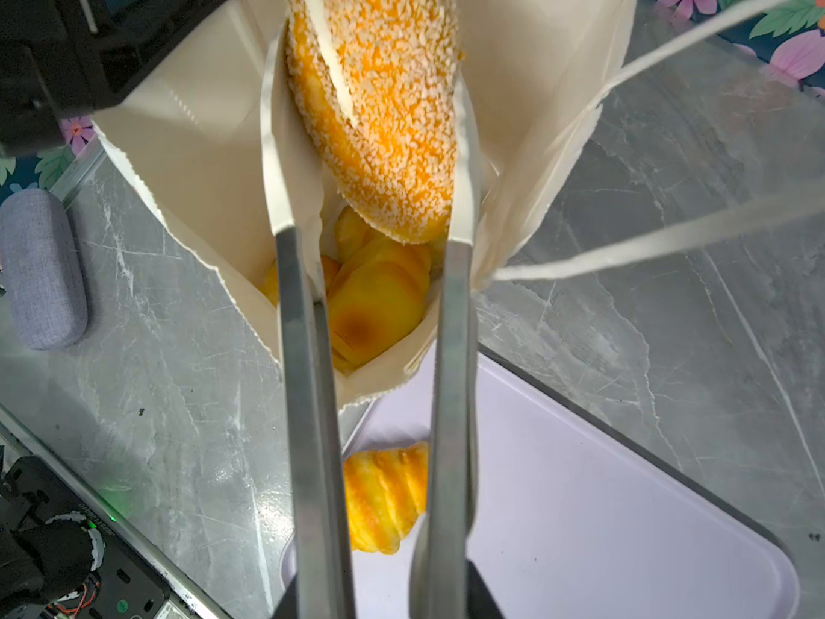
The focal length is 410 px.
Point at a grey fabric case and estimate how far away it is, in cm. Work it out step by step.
Position in the image: (41, 270)
Edge pixels: (27, 188), (56, 350)
Apparent span = sqrt((56 - 27)^2 + (350 - 188)^2) = 165 px
Physical span ≈ 16.0 cm
Depth = focal length * physical span / apparent span = 410 * 16.0 / 165 = 39.8 cm
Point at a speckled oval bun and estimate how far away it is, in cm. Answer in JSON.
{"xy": [373, 112], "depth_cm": 11.7}
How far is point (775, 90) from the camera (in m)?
0.403
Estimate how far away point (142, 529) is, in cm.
39.3
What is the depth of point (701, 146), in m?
0.400
